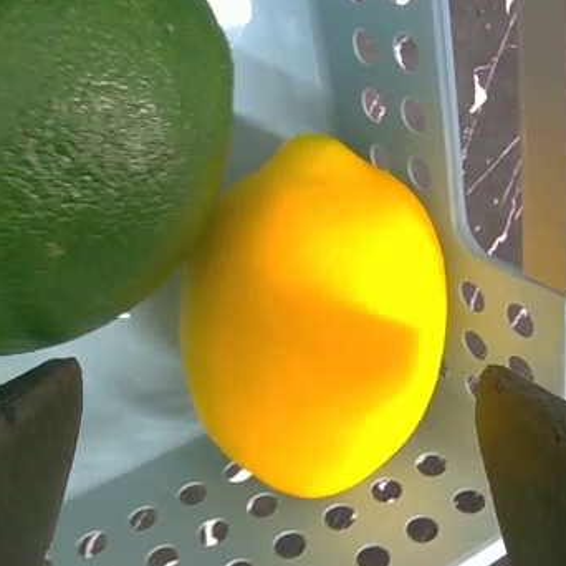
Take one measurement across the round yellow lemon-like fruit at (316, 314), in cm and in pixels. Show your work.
Physical size ≈ 7.5 cm
Edges: (227, 453), (401, 184)
Apparent size = √((401 − 227)² + (453 − 184)²) = 320 px
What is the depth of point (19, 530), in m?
0.115
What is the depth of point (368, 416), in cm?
16.7
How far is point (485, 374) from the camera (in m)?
0.143
